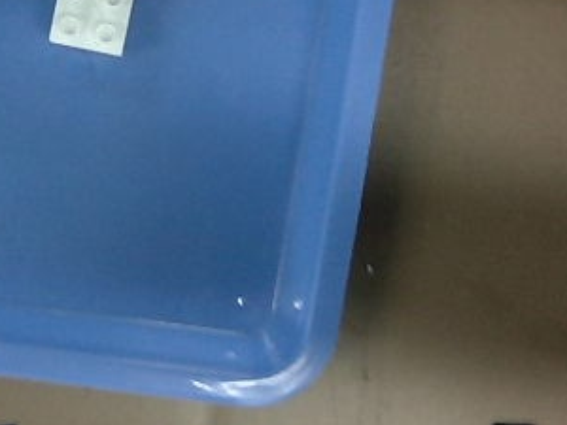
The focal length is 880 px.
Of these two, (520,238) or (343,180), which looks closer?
(343,180)

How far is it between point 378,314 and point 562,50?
0.492ft

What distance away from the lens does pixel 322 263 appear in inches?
15.24

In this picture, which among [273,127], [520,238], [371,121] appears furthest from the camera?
[520,238]

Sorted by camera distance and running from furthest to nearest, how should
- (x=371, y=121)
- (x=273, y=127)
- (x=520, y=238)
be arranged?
(x=520, y=238) → (x=273, y=127) → (x=371, y=121)

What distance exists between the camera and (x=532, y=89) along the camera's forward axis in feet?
1.372

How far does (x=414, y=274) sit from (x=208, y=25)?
15.2 centimetres

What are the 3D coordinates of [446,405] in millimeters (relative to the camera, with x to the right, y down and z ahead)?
(77, 91, 438)

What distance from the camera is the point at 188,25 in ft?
1.281

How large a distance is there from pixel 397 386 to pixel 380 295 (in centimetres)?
4.5

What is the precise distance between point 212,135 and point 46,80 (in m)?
0.080

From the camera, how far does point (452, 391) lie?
1.436ft

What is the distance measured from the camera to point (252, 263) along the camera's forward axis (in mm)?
412

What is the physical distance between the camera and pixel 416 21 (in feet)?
1.331

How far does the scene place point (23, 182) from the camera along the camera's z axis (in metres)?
0.392

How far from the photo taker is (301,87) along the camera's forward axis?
0.402 meters

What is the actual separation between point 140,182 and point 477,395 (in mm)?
190

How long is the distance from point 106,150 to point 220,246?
0.226ft

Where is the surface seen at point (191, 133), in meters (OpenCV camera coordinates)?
(-0.042, -0.036, 0.399)

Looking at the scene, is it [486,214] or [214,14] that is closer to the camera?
[214,14]

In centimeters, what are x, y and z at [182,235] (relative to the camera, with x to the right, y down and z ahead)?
(-4.7, 1.1, 40.6)

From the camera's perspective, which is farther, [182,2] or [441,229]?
[441,229]

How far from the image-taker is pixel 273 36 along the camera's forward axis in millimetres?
396
